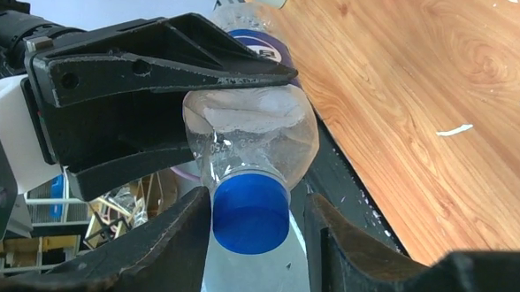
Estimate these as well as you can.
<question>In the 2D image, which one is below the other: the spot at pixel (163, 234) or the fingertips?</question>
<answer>The spot at pixel (163, 234) appears below the fingertips in the 2D image.</answer>
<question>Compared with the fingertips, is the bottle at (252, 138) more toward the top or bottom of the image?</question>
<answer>The bottle at (252, 138) is nearer the top of the image than the fingertips.</answer>
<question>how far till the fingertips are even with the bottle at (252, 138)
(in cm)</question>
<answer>Something like 3 cm.</answer>
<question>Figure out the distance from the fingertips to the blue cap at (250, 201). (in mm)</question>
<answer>The gap is 11 mm.</answer>
